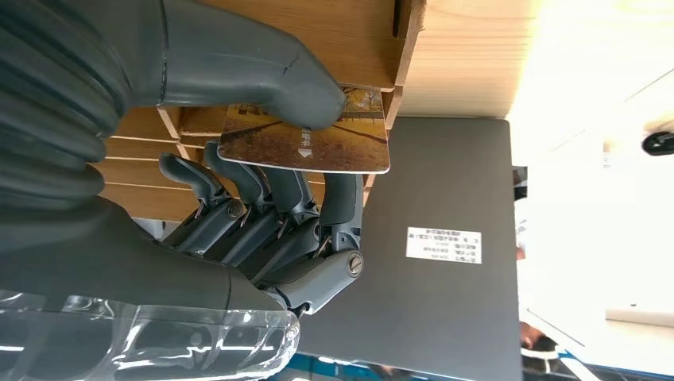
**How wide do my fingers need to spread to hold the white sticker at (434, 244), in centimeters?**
2.8

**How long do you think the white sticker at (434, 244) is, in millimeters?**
65

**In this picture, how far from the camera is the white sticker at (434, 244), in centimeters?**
31.5

